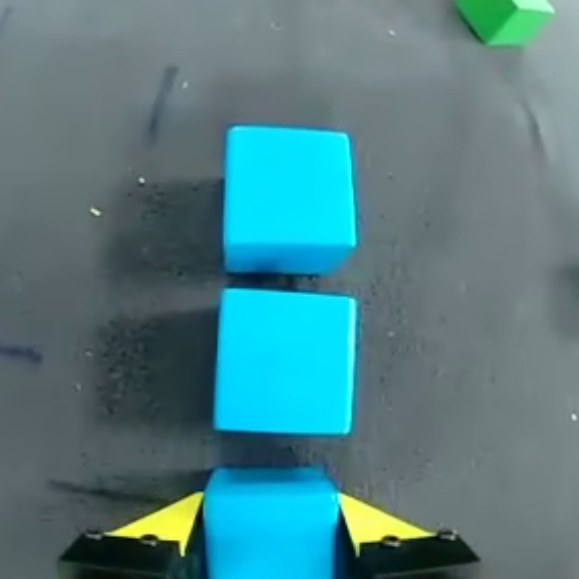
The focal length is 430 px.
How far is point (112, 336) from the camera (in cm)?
11.5
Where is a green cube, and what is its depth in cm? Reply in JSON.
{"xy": [523, 13], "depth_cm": 11.5}
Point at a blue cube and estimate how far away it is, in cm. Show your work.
Location: (287, 198)
Edge pixels: (226, 200), (354, 200)
Size in pixels = 354 - 226 = 128 px
True size ≈ 3.0 cm
Depth = focal length · true size / size in pixels = 430 · 3.0 / 128 = 10.1 cm
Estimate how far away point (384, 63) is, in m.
0.132
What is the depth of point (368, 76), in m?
0.131
